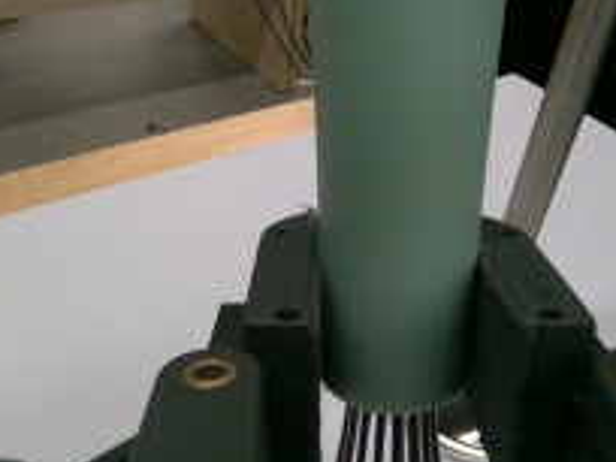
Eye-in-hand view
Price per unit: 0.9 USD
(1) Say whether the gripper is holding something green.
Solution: Yes, it is.
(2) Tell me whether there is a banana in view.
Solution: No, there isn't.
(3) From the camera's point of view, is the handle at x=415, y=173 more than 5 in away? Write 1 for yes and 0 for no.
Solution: 0
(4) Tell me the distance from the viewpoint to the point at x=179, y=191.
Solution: 18.9 in
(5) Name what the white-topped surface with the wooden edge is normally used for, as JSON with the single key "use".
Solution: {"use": "putting or working on things"}
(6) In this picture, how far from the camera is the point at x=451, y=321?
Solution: 3.6 in
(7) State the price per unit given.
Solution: 0.9 USD
